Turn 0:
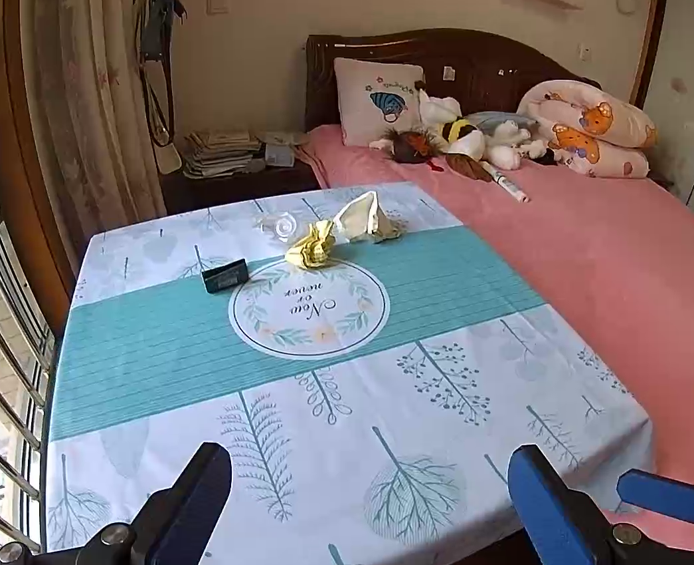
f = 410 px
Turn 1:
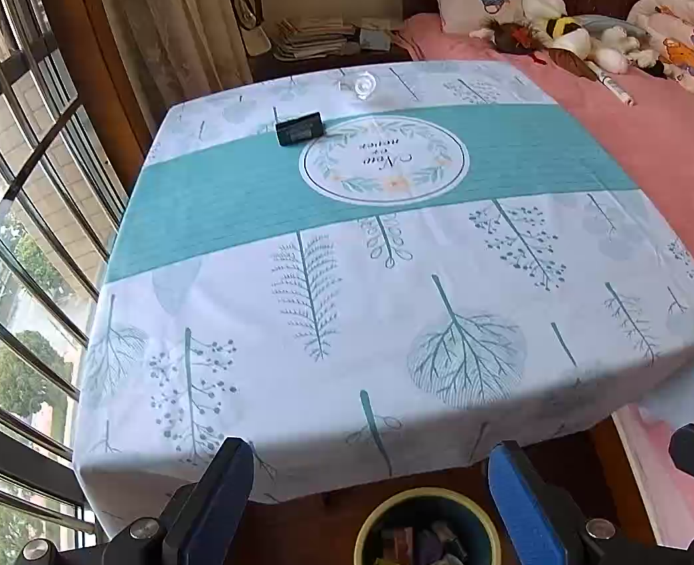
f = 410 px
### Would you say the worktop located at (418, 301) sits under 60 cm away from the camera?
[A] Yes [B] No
A

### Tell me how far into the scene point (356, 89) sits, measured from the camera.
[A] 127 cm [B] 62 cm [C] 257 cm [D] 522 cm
B

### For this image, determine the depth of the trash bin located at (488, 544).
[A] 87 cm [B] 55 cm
B

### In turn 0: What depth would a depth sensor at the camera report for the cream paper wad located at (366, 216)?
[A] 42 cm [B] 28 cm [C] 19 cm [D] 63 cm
D

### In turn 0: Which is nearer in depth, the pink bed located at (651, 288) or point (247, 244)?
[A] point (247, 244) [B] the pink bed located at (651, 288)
A

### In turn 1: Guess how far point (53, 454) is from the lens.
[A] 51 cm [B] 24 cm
A

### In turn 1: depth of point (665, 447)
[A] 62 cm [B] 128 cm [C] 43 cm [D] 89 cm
C

